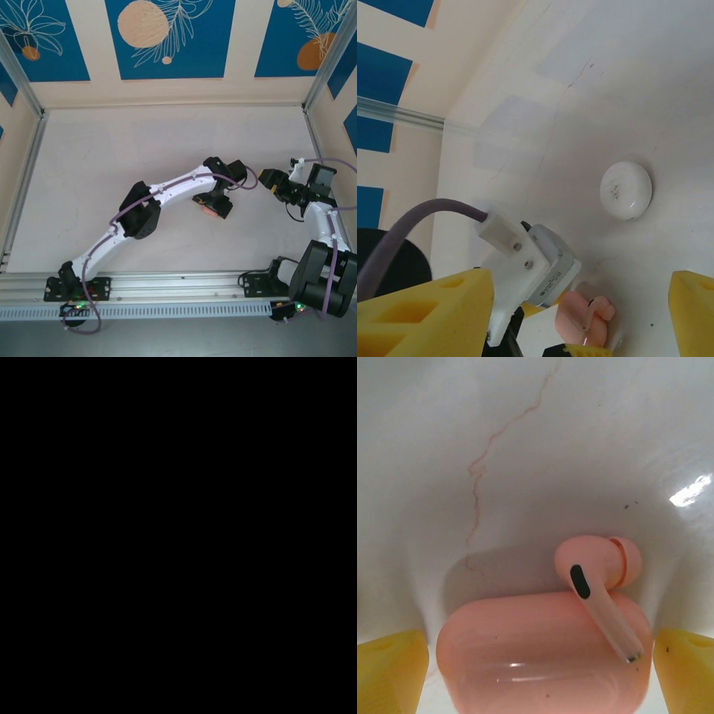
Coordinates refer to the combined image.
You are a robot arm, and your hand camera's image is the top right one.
claw tip to the white round disc located at column 626, row 190 distance (centimetres):
14.2
TCP vertical move in camera frame for the case located at column 577, row 320:
down
the case located at column 577, row 320 horizontal offset from tool tip (centimetres; use signs: + is right):
-0.2
